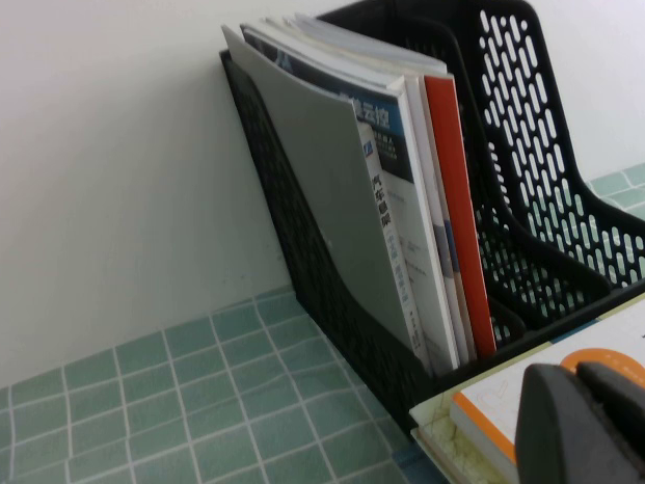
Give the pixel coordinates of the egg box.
Not in the image.
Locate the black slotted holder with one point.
<533, 150>
